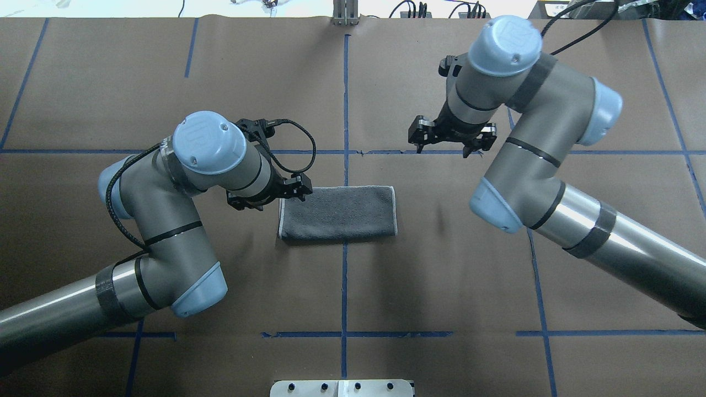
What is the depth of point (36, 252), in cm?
80.5
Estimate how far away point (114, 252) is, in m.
0.810
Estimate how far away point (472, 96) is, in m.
0.531
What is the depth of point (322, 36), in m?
1.020
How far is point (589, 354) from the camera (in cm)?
74.8
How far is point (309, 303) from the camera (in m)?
0.777
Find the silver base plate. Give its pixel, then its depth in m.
(281, 387), 0.709 m
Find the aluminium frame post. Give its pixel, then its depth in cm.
(345, 12), 99.1 cm
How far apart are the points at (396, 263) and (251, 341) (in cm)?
32.7
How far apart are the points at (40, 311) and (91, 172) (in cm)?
50.3
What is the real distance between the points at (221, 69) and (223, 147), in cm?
60.6
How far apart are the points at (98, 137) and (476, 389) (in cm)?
98.1
